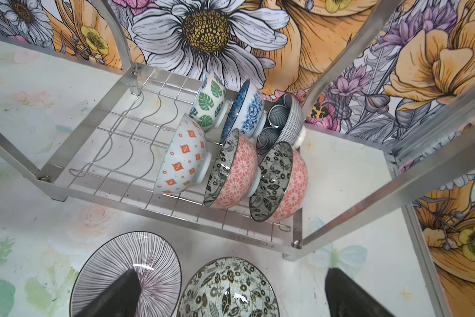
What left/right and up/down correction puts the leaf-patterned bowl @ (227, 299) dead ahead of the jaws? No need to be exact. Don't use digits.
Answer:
Zero centimetres to the left, eighteen centimetres down
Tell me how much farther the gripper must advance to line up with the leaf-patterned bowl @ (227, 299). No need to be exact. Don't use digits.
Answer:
Ten centimetres
